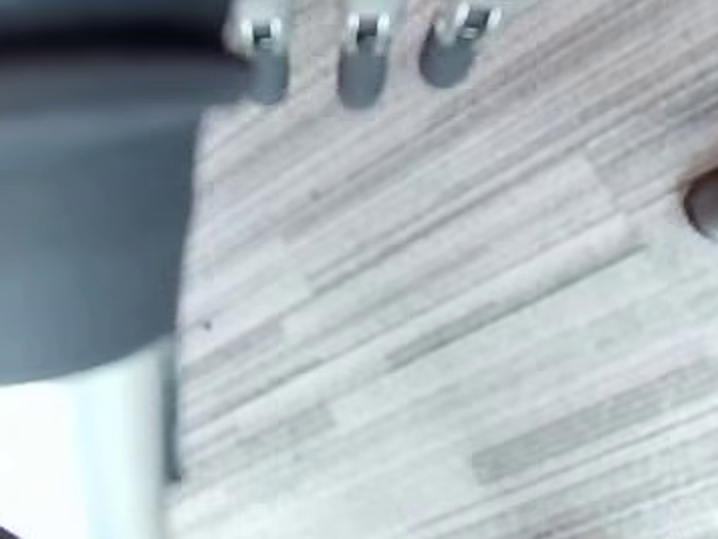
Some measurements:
Input: Pixel (529, 467) and pixel (682, 221): distance (centimeters)? Tell me briefly.
Output: The distance of pixel (529, 467) from pixel (682, 221) is about 25 cm.
Input: Judge whether pixel (529, 467) lies more than 95 cm away from the camera.
Output: No.
Input: Compare the depth of pixel (485, 465) and pixel (15, 91); which is closer to the camera? Tell me briefly.
Output: Comparing pixel (485, 465) and pixel (15, 91), the smaller distance from the camera belongs to pixel (15, 91).
Input: How far back is pixel (602, 144) relative to pixel (31, 344), as seen by the camera (centimeters)? Tell me briefly.
Output: The depth gap between pixel (31, 344) and the farther pixel (602, 144) is 47 cm.
Input: Let me check the distance from pixel (15, 91) to pixel (602, 144). In centimeters, please. Tell me briefly.
Output: The direct distance between pixel (15, 91) and pixel (602, 144) works out to 58 cm.
Input: So how far away from us is pixel (682, 221) in this picture (centimeters)? Tell me briefly.
Output: Looking through the camera, pixel (682, 221) is about 55 cm away.
Input: What's the as-the-crow-flies distance from pixel (485, 465) to pixel (31, 344) (centimeters)? Tell me briefly.
Output: Measured in 3D, the distance from pixel (485, 465) to pixel (31, 344) is 55 cm.
Input: What's the distance to pixel (238, 130) from the camera position (centimeters)? Tell me briefly.
Output: Pixel (238, 130) is at a depth of 62 cm.
